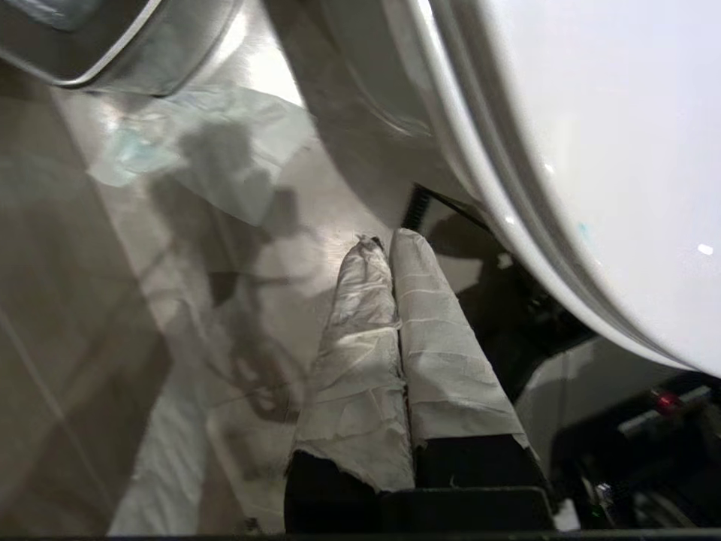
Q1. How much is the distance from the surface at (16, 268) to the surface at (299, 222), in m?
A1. Approximately 0.324 m.

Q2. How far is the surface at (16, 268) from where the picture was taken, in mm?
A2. Roughly 387 mm from the viewpoint.

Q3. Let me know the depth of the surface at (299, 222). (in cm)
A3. The surface at (299, 222) sits about 63.2 cm away.

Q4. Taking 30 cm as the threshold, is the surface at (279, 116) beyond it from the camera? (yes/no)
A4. yes

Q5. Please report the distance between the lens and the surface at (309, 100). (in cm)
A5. Estimated at 59.1 cm.

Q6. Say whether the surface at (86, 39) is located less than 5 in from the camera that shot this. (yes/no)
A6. no

